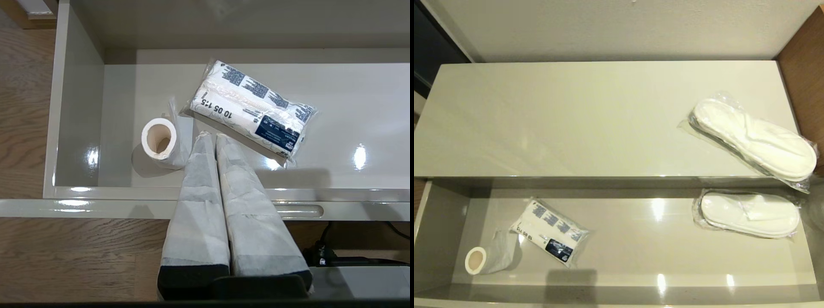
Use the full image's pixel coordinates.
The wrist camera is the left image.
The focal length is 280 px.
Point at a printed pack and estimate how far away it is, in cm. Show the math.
Location: (252, 112)
Edge pixels: (200, 84), (304, 135)
Apparent span = sqrt((304 - 200)**2 + (135 - 84)**2) = 116 px
Real span ~ 19.5 cm
Depth = focal length * real span / apparent span = 280 * 19.5 / 116 = 47.1 cm
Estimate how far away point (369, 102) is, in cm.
50.9
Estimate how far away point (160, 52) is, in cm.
53.0
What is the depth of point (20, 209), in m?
0.296
